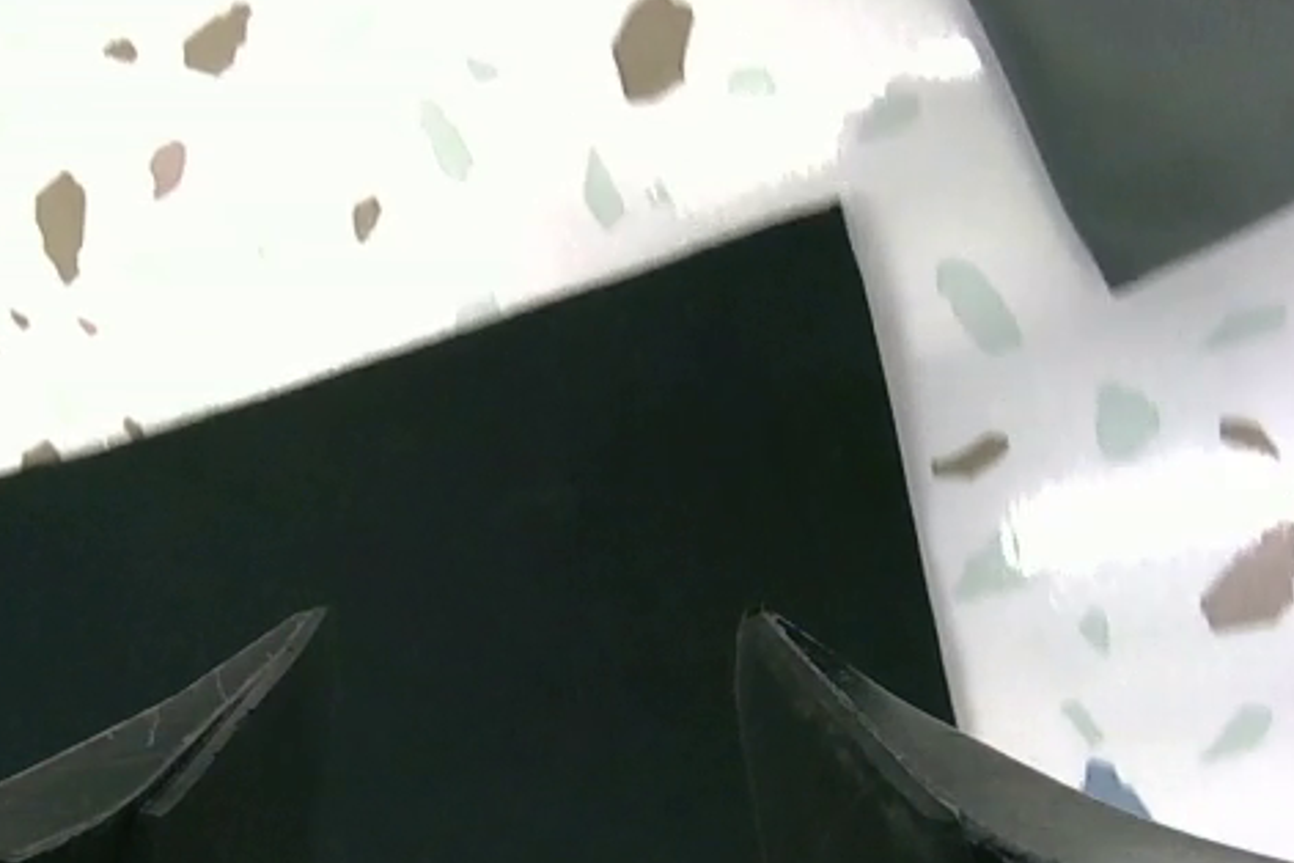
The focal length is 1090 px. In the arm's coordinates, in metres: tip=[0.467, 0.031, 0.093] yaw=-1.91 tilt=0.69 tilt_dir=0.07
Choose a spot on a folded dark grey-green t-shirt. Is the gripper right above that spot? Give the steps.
Folded dark grey-green t-shirt: at (1182, 23)
Going straight down, the gripper lands at: (656, 502)
Error right in the image ≈ 0.080 m
Error up in the image ≈ 0.083 m
Image right, in the arm's axes = (cos(yaw), sin(yaw)) = (cos(-1.91), sin(-1.91)) = (-0.333, -0.943)
Image up, in the arm's axes = (-sin(yaw), cos(yaw)) = (0.943, -0.333)
Move = error right × image right + error up × image up = 0.080 × (-0.333, -0.943) + 0.083 × (0.943, -0.333) = (0.052, -0.103) m
Goal = tip + move = (0.467, 0.031) + (0.052, -0.103) = (0.519, -0.072) m
Length of the move = √(0.052² + (-0.103)²) = 0.115 m
Lined up (within 0.02 m)? 0.115 ≥ 0.02, so no
